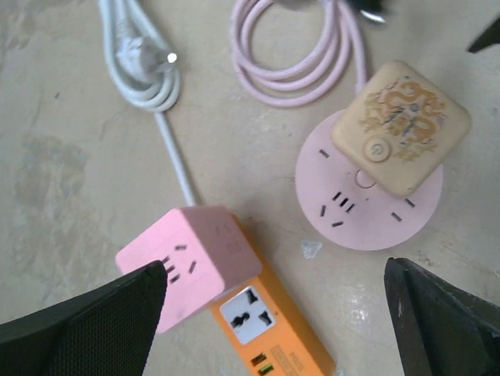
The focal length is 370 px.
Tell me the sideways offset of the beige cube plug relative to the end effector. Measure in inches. right 2.4 inches
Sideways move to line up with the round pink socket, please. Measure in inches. right 2.2 inches
